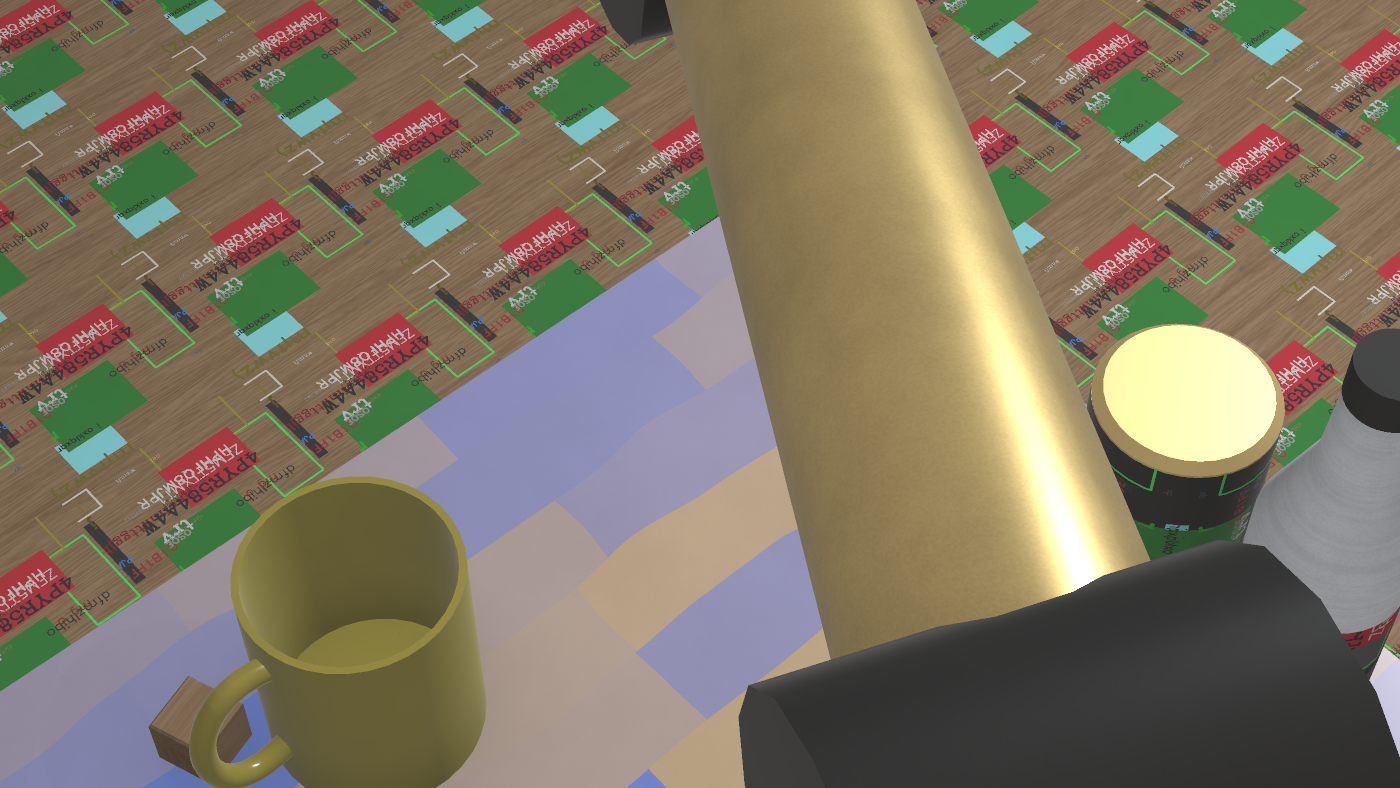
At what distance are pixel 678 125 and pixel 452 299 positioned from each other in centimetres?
29.1

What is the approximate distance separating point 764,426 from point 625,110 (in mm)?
1253

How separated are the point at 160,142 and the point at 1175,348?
1.49m

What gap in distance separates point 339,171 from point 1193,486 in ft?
4.69

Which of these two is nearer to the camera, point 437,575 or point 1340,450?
point 1340,450

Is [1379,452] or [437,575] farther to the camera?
[437,575]

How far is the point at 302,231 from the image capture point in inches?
85.53

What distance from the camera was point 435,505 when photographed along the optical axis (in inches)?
35.46

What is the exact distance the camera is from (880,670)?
1.373 feet

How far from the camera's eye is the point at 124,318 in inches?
83.09

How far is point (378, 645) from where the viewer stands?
976 millimetres

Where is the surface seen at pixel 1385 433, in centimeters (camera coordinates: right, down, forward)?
(22.3, 1.3, 78.1)

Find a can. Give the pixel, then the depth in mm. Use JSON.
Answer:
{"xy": [1186, 432], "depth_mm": 909}

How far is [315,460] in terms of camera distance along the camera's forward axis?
2017 millimetres

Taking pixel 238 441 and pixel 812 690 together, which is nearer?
pixel 812 690

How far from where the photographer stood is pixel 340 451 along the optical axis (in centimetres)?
202.2

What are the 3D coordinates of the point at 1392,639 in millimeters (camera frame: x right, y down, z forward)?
(551, 195, 1910)

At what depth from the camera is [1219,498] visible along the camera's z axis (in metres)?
0.92
